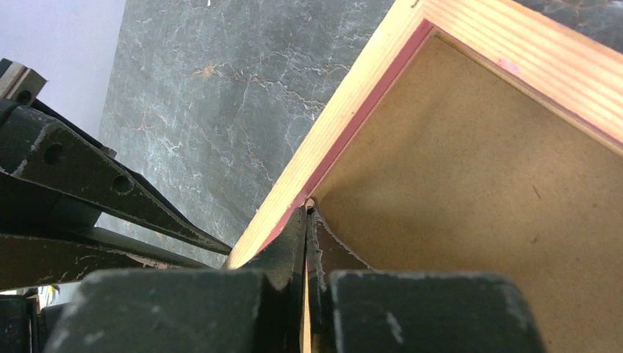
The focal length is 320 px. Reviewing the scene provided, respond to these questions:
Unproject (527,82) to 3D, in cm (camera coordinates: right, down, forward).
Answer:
(6.0, -2.6, 8.7)

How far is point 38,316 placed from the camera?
379 mm

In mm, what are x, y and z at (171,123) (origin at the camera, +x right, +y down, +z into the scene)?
(-131, -51, 301)

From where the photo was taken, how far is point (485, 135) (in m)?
0.102

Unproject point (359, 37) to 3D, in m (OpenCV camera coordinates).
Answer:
(0.024, -0.067, 0.151)

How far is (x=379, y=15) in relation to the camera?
0.144 meters

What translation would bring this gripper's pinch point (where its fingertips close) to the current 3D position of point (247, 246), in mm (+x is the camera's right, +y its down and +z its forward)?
(-33, 22, 27)

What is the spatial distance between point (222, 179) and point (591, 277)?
0.206 meters

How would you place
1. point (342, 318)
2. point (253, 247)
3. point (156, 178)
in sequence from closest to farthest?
point (342, 318)
point (253, 247)
point (156, 178)

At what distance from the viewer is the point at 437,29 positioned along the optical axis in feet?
0.358

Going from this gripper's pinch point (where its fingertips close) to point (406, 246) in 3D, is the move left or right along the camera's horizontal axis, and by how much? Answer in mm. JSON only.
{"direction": "right", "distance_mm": 38}

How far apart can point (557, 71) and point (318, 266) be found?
80 mm

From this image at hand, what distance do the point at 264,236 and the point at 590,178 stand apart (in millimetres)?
132

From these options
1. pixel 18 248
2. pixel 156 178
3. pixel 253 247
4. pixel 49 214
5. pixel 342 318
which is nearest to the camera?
pixel 342 318

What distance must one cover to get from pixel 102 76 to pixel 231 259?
481mm

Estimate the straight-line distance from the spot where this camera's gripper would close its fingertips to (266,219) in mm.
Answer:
27

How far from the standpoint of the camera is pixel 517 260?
95mm

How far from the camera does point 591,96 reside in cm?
7.8

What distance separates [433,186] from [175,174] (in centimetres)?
24.6

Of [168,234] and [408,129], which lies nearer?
[408,129]

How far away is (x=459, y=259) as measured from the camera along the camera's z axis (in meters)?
0.107

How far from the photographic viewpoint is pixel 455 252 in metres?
0.108

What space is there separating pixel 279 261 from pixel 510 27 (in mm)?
91

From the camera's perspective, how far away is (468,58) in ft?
0.346

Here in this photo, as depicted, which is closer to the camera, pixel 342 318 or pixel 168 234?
pixel 342 318

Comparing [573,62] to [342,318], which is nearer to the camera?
[342,318]

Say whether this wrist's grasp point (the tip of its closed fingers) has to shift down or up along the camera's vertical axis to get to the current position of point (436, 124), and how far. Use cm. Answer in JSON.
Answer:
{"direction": "up", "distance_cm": 3.6}
